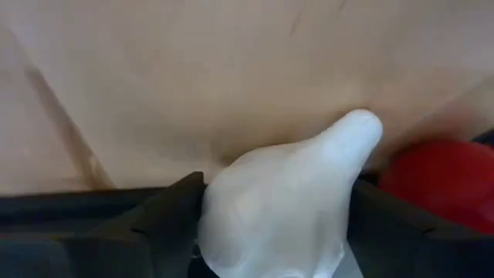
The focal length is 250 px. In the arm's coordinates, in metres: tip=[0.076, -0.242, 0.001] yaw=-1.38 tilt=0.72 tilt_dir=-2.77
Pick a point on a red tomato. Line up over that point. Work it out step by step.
Red tomato: at (438, 176)
Spot straight below the gripper: (264, 149)
Gap right in the picture ≈ 0.065 m
Gap up in the picture ≈ 0.012 m (as if seen from straight overhead; perspective puts the point's pixel below the landing spot)
Picture right, in the arm's axes = (cos(yaw), sin(yaw)) = (cos(-1.38), sin(-1.38)) = (0.190, -0.982)
Picture up, in the arm's axes = (-sin(yaw), cos(yaw)) = (0.982, 0.190)
Move = gap right × picture right + gap up × picture up = 0.065 × (0.190, -0.982) + 0.012 × (0.982, 0.190) = (0.024, -0.062) m
New position = tip + move = (0.076, -0.242) + (0.024, -0.062) = (0.100, -0.304) m
Length of the move = √(0.024² + (-0.062)²) = 0.066 m
Already lined up (within 0.02 m)? 0.066 ≥ 0.02, so no
